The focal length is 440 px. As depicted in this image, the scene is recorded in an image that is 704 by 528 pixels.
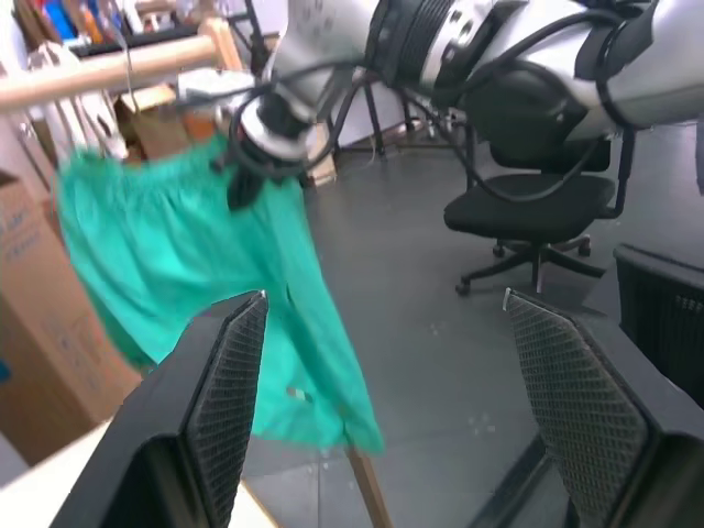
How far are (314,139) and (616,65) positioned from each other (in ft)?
0.720

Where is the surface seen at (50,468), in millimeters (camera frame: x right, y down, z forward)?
(-274, 186, 392)

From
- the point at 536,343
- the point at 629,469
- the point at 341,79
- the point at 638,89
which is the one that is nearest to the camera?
the point at 629,469

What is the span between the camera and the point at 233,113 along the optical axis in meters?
0.329

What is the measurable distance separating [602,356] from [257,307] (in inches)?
2.68

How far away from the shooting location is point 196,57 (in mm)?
464

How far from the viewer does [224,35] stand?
1.604 feet

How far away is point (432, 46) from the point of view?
0.849 ft

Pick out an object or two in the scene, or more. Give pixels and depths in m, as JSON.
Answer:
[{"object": "shorts", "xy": [186, 265], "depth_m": 0.406}, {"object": "wooden rail", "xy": [111, 67], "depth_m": 0.387}]

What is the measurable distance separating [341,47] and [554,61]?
0.133 m

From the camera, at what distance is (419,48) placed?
0.263 meters

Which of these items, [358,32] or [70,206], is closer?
[358,32]

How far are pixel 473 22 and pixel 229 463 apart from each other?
262mm

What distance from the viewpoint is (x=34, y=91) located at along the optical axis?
0.372 m

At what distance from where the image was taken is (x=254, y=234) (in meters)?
0.405

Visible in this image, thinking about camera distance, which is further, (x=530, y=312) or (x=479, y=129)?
(x=479, y=129)

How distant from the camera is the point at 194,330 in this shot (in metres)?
0.080

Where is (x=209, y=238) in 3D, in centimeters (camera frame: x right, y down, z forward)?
(-13.0, -2.5, 40.1)
